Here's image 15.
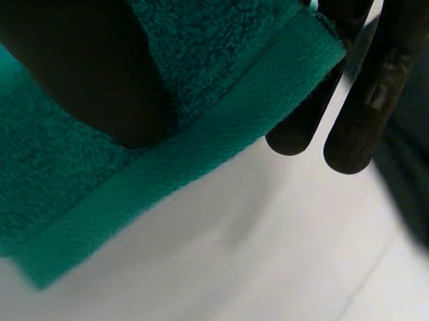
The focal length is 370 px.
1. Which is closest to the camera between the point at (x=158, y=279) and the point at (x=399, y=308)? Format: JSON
{"result": "point at (x=158, y=279)"}
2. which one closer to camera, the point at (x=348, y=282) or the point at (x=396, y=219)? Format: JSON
{"result": "point at (x=348, y=282)"}
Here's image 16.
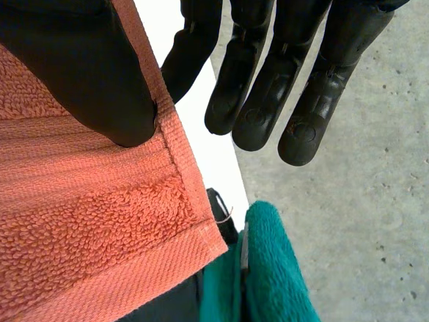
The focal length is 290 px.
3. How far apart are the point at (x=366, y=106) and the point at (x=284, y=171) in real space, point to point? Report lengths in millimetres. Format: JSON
{"result_mm": 170}
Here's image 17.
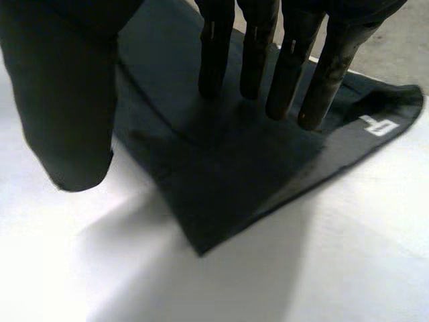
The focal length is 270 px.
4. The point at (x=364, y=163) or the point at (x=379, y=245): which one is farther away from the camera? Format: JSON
{"result": "point at (x=364, y=163)"}
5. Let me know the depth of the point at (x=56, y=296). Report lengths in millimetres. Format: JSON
{"result_mm": 119}
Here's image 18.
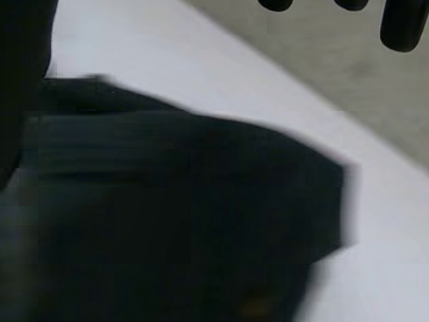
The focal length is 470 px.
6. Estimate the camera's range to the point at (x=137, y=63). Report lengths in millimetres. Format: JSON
{"result_mm": 533}
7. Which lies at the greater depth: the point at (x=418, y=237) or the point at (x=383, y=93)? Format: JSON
{"result": "point at (x=383, y=93)"}
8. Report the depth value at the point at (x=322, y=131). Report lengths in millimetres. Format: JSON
{"result_mm": 608}
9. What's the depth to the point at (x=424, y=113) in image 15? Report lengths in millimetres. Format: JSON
{"result_mm": 239}
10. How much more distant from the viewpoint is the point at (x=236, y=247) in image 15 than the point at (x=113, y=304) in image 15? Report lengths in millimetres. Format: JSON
{"result_mm": 34}
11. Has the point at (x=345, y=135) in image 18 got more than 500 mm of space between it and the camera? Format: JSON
{"result": true}
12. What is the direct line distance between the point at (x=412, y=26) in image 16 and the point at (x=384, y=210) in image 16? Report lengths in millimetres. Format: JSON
{"result_mm": 287}
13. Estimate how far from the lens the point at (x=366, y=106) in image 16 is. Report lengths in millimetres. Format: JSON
{"result_mm": 464}
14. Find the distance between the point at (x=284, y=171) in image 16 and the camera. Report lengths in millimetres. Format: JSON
{"result_mm": 526}
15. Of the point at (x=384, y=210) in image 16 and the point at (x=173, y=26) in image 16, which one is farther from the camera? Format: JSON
{"result": "point at (x=384, y=210) in image 16"}
